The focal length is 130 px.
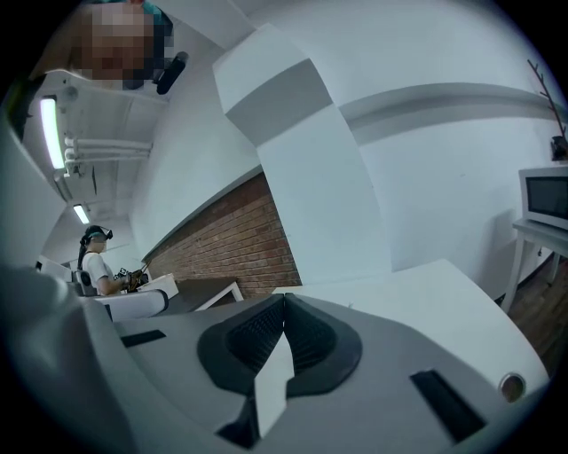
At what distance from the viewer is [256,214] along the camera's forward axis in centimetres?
88.4

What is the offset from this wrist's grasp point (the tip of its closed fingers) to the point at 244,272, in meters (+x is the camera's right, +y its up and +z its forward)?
(-0.315, -0.322, 0.931)

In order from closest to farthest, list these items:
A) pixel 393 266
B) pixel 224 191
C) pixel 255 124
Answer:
1. pixel 255 124
2. pixel 393 266
3. pixel 224 191

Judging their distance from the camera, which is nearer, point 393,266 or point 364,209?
point 364,209

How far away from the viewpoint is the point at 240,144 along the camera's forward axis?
2.240 feet

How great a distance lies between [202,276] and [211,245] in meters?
0.511

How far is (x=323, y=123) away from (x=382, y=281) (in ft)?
2.134

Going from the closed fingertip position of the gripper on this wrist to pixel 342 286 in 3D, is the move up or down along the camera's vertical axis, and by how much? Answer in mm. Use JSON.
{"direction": "down", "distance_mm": 192}

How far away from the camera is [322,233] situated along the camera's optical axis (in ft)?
1.740

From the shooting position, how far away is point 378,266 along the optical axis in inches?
17.83

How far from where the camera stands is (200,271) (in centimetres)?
137.0

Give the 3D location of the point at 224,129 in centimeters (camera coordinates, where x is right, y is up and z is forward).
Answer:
(-38.0, 63.0, 71.0)

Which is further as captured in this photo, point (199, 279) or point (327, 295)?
point (199, 279)

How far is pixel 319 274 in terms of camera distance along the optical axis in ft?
1.857

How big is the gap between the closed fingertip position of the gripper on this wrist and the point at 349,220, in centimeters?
45.5

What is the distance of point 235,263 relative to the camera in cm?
106.4

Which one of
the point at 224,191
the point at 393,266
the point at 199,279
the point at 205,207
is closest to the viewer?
the point at 393,266

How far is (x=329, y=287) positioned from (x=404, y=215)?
50.0cm

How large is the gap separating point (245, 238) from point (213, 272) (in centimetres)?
64.6

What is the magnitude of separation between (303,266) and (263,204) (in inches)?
18.54

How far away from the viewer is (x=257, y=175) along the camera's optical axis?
82.2 cm

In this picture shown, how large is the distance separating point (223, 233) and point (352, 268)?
0.974 metres

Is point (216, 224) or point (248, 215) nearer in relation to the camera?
point (248, 215)

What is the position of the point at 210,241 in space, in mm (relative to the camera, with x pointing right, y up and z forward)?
(-684, -140, 1159)

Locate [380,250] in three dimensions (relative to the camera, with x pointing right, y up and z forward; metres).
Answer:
(0.366, -0.091, 0.443)

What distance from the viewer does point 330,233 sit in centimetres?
51.5

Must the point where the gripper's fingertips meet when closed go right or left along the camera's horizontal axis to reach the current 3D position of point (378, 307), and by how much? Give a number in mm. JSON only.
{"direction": "right", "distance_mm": 296}
